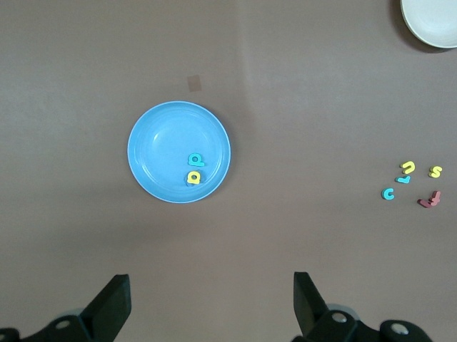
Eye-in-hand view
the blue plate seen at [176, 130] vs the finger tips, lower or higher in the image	higher
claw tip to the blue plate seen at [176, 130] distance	416 mm
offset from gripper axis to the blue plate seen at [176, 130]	left: 96 mm and up: 115 mm
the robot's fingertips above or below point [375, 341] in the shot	above
